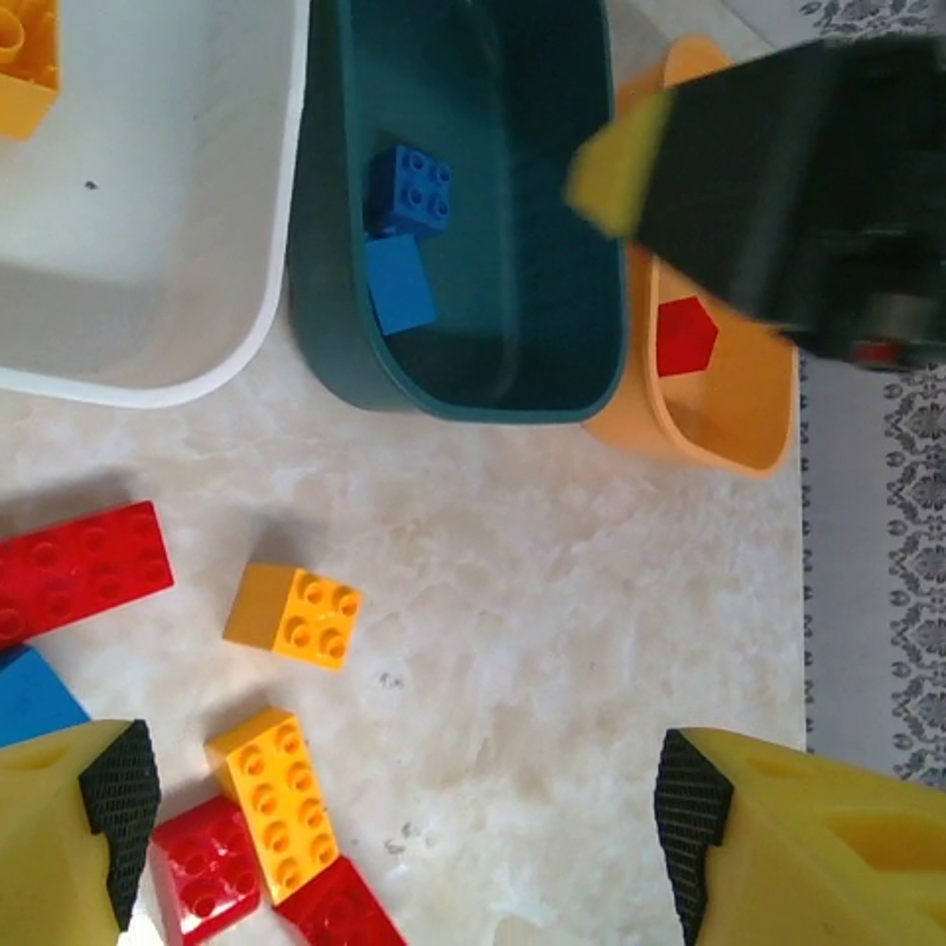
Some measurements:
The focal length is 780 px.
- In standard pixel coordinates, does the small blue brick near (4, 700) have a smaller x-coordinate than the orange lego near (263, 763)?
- yes
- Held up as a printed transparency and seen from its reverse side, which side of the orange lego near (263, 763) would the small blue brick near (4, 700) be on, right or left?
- right
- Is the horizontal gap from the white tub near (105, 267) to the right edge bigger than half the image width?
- yes
